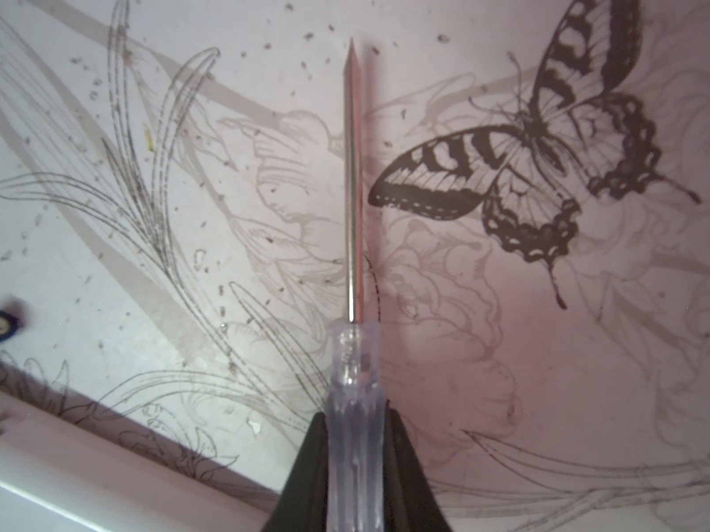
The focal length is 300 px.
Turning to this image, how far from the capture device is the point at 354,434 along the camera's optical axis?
0.304 ft

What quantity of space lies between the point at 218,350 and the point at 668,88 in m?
0.150

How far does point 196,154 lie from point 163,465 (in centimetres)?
9.9

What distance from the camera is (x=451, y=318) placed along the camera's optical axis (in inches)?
3.67

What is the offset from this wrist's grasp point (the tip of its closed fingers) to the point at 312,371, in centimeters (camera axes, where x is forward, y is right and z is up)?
(0.2, -1.2, 1.7)

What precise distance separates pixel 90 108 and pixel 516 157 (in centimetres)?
12.9

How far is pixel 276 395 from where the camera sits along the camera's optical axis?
99 millimetres

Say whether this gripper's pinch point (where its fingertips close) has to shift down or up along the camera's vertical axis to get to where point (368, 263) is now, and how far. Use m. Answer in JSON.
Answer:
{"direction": "up", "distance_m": 0.049}

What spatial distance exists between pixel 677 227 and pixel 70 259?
18.6cm

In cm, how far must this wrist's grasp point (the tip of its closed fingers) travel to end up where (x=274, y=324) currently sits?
3.9

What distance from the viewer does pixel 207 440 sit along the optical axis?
0.337 feet

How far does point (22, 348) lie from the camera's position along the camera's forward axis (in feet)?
0.335

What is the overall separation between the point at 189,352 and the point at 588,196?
0.131 metres

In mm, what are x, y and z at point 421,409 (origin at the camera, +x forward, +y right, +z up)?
(97, 21, -43)

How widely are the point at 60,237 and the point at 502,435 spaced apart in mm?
155

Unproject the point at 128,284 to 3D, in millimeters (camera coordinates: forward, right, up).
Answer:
(97, -73, -6)

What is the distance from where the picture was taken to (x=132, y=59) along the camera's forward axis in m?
0.088

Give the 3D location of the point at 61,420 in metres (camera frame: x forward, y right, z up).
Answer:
(0.103, -0.100, -0.049)

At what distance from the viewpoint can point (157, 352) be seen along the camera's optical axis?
0.100 m

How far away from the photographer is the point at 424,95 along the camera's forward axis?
86 millimetres

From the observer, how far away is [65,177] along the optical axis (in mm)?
94

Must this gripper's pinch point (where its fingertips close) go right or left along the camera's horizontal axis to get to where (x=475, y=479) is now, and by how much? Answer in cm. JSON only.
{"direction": "right", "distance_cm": 4.1}
